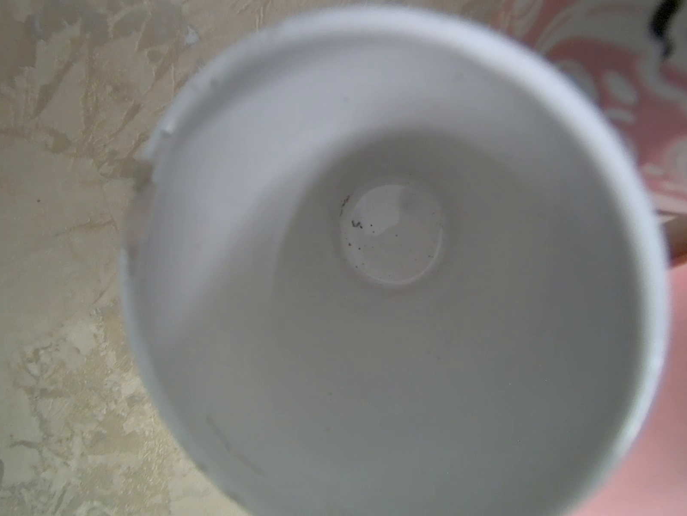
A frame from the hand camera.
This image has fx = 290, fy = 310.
What's the range from the camera to point (155, 62) in inches? Round it.
Answer:
6 inches.
What's the range from the camera to point (674, 410) in inches? Round it.
Answer:
6 inches.
What's the range from the camera to point (686, 225) in inches? Round it.
Answer:
5 inches.
What's the range from the camera to point (64, 190) in inches? Round it.
Answer:
6 inches.
